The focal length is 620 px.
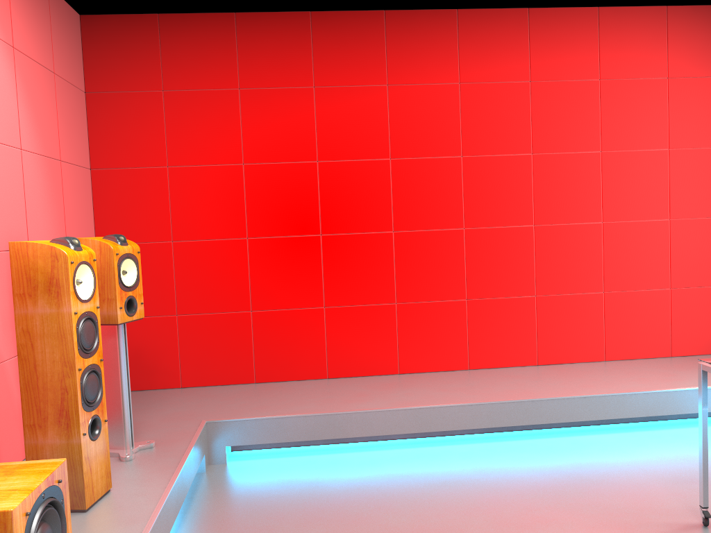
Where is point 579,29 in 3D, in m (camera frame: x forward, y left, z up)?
(4.28, -1.56, 1.65)

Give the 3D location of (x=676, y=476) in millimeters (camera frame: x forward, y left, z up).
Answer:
(3025, -1577, -1032)

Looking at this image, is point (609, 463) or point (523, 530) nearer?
point (523, 530)

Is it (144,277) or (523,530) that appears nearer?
(523,530)

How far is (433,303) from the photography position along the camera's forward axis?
14.1 feet

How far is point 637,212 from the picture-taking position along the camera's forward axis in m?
4.39

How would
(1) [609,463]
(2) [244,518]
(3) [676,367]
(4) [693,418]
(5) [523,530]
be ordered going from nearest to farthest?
(5) [523,530], (2) [244,518], (1) [609,463], (4) [693,418], (3) [676,367]

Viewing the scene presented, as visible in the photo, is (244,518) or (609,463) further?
(609,463)

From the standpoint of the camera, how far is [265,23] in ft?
13.5

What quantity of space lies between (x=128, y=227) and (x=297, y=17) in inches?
70.9

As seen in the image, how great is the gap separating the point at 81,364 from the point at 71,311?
0.70 feet

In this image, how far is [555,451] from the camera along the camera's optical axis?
3421 millimetres

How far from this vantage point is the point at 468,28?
4217 mm

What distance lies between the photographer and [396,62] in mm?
4190

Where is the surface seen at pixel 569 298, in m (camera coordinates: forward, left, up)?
(4.39, -1.52, -0.23)

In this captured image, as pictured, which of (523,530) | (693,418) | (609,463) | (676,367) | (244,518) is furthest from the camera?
(676,367)

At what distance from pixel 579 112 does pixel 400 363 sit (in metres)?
2.16

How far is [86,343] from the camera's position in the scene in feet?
7.79

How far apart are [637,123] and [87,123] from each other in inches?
149

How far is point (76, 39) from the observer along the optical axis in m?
3.91

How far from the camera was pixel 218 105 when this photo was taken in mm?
4109

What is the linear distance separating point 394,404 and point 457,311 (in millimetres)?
1011

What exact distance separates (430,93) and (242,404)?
240 cm
